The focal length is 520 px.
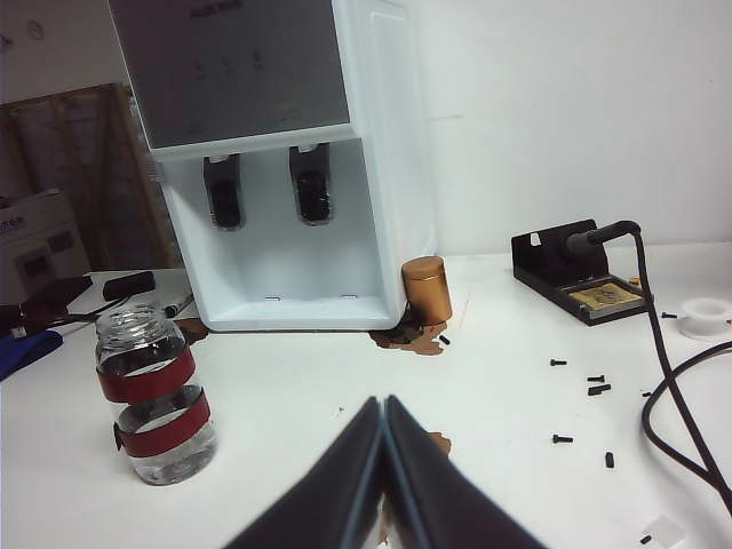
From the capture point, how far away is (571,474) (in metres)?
0.36

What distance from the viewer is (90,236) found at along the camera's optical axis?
2.42m

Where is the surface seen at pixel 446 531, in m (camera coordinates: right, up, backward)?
(0.009, -0.030, -0.060)

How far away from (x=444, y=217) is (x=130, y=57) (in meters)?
0.45

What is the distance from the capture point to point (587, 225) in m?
0.58

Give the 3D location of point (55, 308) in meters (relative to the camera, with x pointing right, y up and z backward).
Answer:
(-0.484, -0.053, -0.799)

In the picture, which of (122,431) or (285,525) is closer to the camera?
(285,525)

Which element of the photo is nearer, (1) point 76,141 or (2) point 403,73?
(2) point 403,73

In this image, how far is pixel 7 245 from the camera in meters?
1.92

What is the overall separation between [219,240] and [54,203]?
1901mm

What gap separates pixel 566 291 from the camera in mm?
564

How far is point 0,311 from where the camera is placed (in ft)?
2.25

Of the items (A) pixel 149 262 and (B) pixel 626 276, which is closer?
(B) pixel 626 276

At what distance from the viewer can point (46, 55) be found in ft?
8.54

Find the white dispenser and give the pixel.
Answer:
(275, 160)

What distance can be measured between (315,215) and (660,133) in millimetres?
444

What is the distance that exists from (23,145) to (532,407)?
2.76 meters

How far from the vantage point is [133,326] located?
0.37 m
